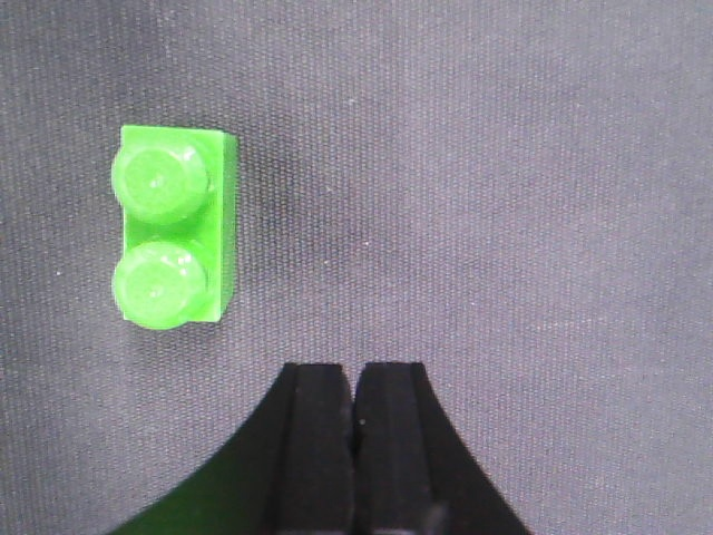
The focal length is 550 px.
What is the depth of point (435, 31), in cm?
20.9
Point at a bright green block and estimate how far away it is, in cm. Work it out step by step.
Location: (174, 175)
Endpoints: (170, 327), (176, 128)
Size in the image = √((176 − 170)² + (327 − 128)²) = 199 px
Actual size ≈ 6.1 cm
Depth = focal length × actual size / size in the image = 550 × 6.1 / 199 = 16.9 cm
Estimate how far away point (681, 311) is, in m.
0.23
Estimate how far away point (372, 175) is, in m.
0.22
